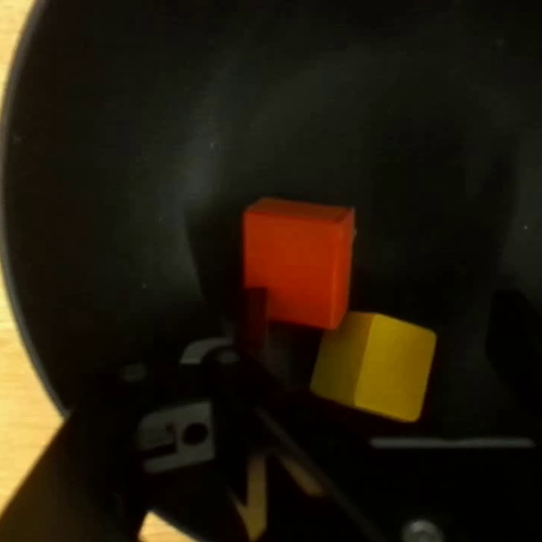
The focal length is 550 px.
Question: Is the yellow-green block located at (374, 360) too wide to be grasped by fingers that can open only to 10 millimetres? Yes or no?
Answer: yes

Question: Camera directions only: what left/right, up/down and forward/back move takes the yellow-green block located at (374, 360) to the red block located at (297, 234)?
Answer: left 21 millimetres, then up 34 millimetres, then back 4 millimetres

